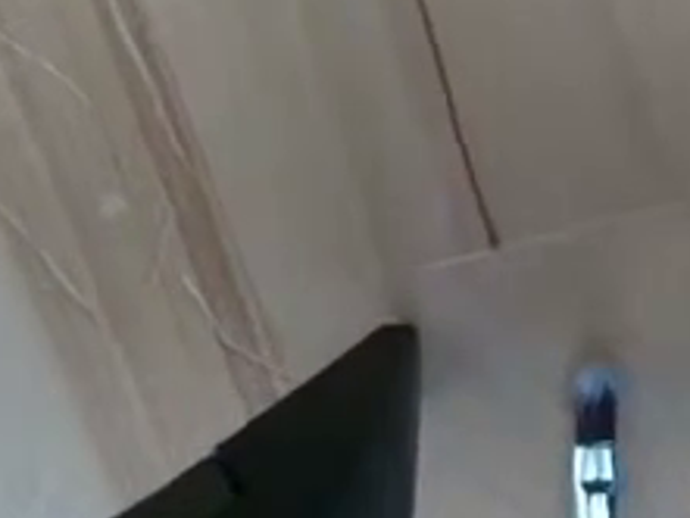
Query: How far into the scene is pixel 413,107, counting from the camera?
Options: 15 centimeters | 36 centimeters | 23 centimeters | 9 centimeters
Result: 9 centimeters
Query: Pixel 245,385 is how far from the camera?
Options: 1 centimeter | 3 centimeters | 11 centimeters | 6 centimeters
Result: 11 centimeters
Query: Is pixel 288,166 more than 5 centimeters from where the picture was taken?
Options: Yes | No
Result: Yes
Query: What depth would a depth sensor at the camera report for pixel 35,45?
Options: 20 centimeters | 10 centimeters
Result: 10 centimeters
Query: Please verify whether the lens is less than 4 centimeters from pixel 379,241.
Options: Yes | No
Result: No
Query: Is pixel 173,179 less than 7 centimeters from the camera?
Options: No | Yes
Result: No
